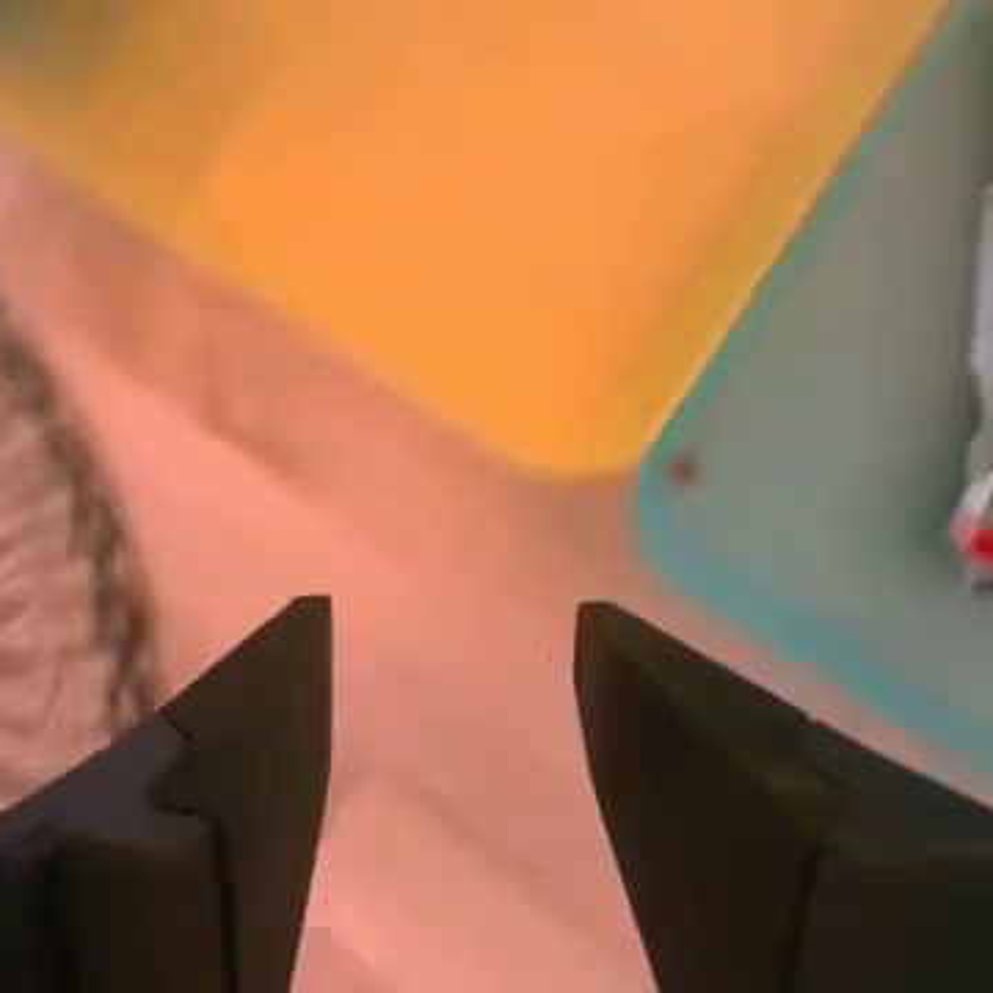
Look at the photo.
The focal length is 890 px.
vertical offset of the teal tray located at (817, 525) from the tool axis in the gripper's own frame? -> 0.9 in down
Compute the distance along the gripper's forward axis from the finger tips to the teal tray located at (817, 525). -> 3.6 in
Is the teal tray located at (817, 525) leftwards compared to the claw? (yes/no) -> no
